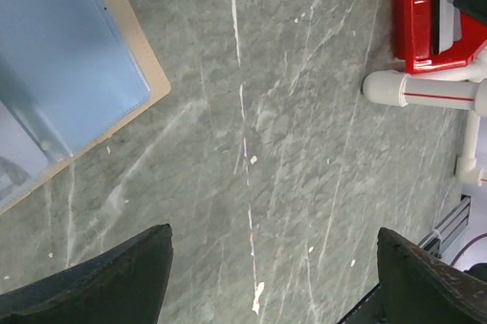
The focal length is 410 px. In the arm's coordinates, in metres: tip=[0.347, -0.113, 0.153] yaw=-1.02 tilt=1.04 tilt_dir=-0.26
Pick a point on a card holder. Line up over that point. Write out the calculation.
Card holder: pixel (24, 72)
Where the gripper would land: (88, 176)
Offset right in the image ≈ -0.030 m
Offset up in the image ≈ 0.057 m
Image right, in the arm's axes = (cos(yaw), sin(yaw)) = (cos(-1.02), sin(-1.02)) = (0.523, -0.852)
Image up, in the arm's axes = (-sin(yaw), cos(yaw)) = (0.852, 0.523)
Move = offset right × image right + offset up × image up = -0.030 × (0.523, -0.852) + 0.057 × (0.852, 0.523) = (0.033, 0.055) m
Target = tip + move = (0.347, -0.113) + (0.033, 0.055) = (0.380, -0.058) m
Distance to move = √(0.033² + 0.055²) = 0.064 m
Lined up to begin with (within 0.02 m)? 0.064 ≥ 0.02, so no
